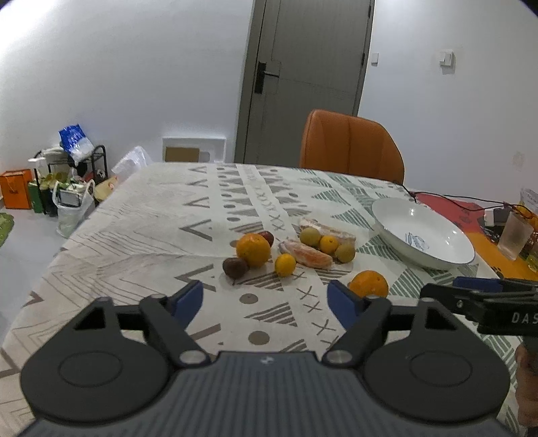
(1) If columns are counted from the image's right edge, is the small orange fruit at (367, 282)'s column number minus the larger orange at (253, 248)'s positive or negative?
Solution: Negative
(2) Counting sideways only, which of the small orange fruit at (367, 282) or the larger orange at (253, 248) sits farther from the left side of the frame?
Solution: The small orange fruit
